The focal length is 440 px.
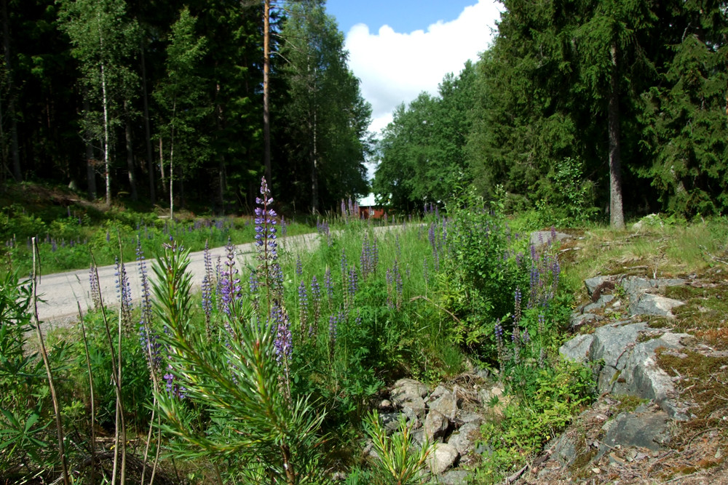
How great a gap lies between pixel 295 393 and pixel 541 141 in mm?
12121

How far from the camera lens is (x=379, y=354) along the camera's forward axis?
4.48 m

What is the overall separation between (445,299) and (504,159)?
16107 mm

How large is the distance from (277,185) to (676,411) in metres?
29.7

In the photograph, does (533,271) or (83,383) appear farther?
(533,271)

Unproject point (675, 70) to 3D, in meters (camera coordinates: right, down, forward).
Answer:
(7.74, -4.28, 11.02)

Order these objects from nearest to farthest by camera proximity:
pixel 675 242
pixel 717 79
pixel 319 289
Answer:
1. pixel 319 289
2. pixel 675 242
3. pixel 717 79

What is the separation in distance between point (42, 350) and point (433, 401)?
3.76 m

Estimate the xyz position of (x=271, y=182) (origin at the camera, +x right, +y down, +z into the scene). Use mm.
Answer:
(-4686, -3050, 22422)

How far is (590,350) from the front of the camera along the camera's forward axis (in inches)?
162

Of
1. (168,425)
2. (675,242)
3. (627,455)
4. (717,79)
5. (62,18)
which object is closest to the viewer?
(168,425)

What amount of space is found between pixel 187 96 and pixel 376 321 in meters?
20.2

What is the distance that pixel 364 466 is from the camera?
333 cm

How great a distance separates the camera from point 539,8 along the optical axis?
11859 millimetres

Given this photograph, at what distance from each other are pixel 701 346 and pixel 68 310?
22.0 ft

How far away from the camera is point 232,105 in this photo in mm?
25016

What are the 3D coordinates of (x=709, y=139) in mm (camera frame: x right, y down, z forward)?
(8245, -2450, 10602)

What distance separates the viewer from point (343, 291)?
16.4ft

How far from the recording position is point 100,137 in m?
19.9

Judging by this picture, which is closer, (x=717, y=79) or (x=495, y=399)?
(x=495, y=399)

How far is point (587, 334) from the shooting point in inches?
176

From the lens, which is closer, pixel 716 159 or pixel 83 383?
pixel 83 383

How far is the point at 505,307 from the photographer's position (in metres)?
5.27
